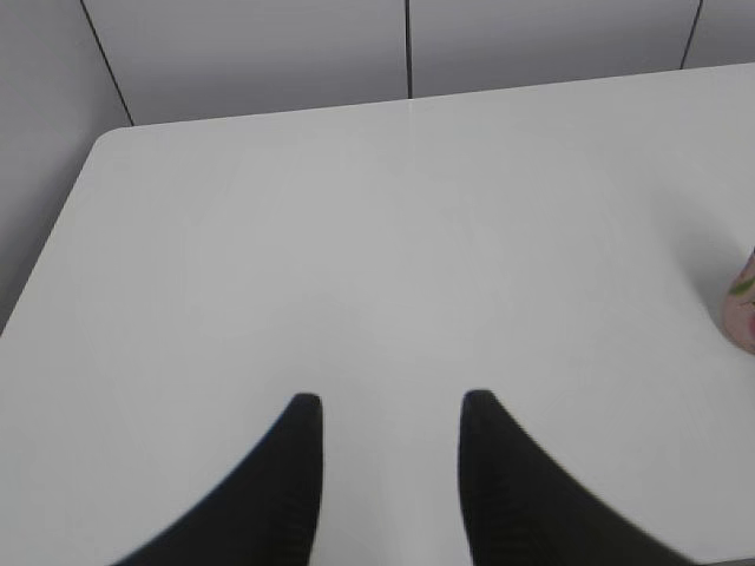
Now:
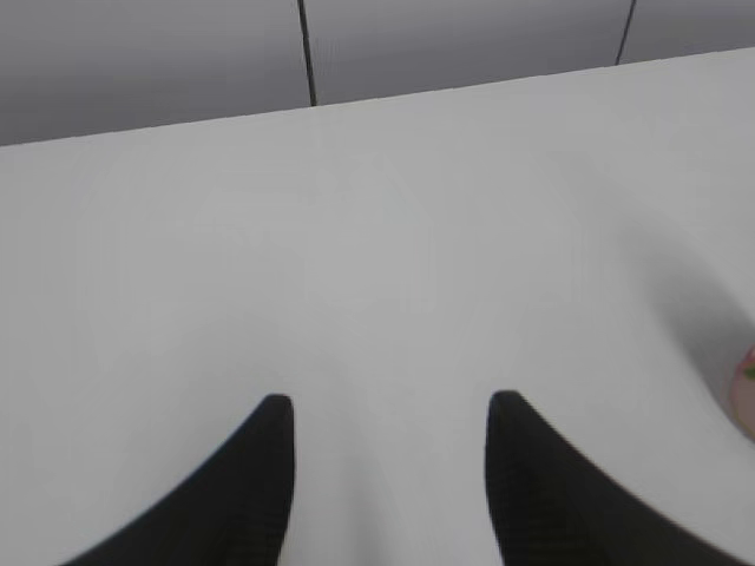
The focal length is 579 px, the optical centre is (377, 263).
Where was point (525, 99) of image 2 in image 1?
[587, 93]
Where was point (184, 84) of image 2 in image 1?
[309, 81]
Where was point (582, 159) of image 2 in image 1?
[629, 140]
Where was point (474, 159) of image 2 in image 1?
[538, 139]
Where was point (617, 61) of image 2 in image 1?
[678, 65]
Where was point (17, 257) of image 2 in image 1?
[197, 197]
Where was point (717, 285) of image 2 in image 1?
[729, 235]
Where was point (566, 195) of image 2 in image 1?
[612, 166]
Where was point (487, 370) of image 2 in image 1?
[533, 284]
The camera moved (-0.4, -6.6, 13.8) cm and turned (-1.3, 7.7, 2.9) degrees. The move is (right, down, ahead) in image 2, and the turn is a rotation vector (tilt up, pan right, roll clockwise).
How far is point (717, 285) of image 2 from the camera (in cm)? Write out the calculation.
Match in image 1: (729, 235)
Lens distortion: small
Without the rotation = (729, 235) rotated by (1.3, -7.7, -2.9) degrees = (628, 209)
Shift in x = 628 − 717 = -89 px
Pixels from centre = 628 − 377 = 251 px
Depth = (focal length × move right − pixels from centre × move ahead) ÷ shift = (579 × (-0.4) − 251 × 13.8) ÷ (-89) = (-231.6 − 3463.8) ÷ (-89) = -3695.4 ÷ (-89) = 41.5 cm
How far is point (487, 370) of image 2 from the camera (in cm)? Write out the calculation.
Match in image 1: (533, 284)
Lens distortion: small
Without the rotation = (533, 284) rotated by (1.3, -7.7, -2.9) degrees = (452, 265)
Shift in y = 265 − 370 = -105 px
Pixels from centre = 265 − 263 = 2 px
Depth = (focal length × move down − pixels from centre × move ahead) ÷ shift = (579 × (-6.6) − 2 × 13.8) ÷ (-105) = (-3821.4 − 27.6) ÷ (-105) = -3849 ÷ (-105) = 36.7 cm
